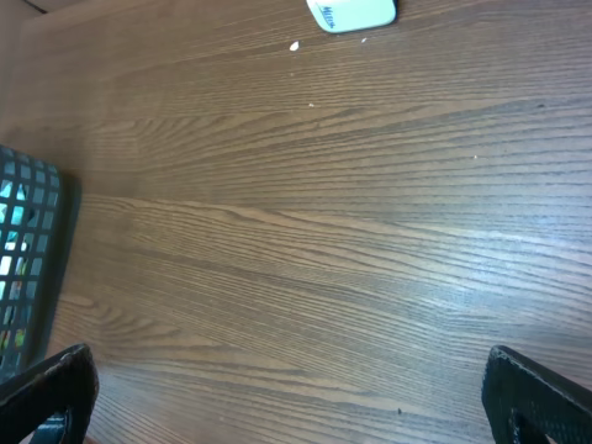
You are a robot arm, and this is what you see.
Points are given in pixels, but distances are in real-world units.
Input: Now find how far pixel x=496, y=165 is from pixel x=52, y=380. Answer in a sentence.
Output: Measured in 3D, the distance from pixel x=52, y=380 to pixel x=496, y=165 is 37.2 cm.
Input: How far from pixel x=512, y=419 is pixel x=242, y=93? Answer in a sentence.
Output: The distance separating pixel x=242, y=93 and pixel x=512, y=419 is roughly 49.9 cm.
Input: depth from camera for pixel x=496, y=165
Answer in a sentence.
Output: In this image, the depth of pixel x=496, y=165 is roughly 36.0 cm.
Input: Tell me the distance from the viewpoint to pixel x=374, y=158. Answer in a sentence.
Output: The depth of pixel x=374, y=158 is 41.8 cm.
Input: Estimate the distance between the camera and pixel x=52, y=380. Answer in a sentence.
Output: The photo places pixel x=52, y=380 at a depth of 7.7 cm.
